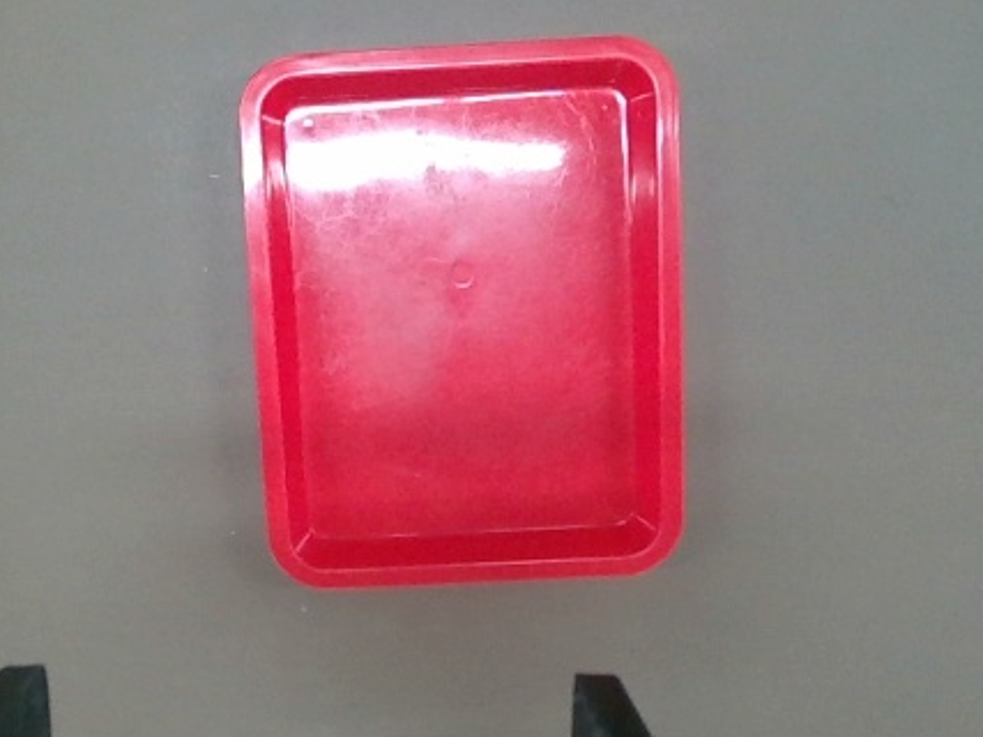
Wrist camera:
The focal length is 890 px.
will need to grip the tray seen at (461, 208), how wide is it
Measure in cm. Roughly 26.0 cm.
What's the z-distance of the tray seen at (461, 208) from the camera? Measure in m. Roughly 0.566 m.
